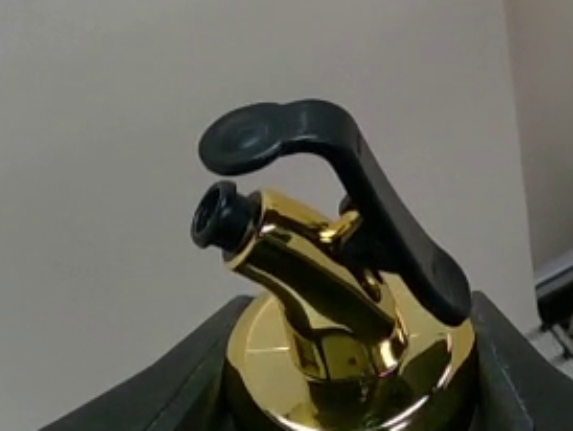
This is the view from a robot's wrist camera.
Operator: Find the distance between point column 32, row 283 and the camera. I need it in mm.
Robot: 427 millimeters
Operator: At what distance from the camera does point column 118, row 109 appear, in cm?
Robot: 38.7 centimeters
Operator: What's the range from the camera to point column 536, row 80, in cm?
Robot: 46.3 centimeters
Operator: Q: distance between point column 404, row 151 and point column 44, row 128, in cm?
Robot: 19.1 centimeters
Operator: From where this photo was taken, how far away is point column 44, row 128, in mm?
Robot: 380 millimeters
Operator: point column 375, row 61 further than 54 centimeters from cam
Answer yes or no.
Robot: no
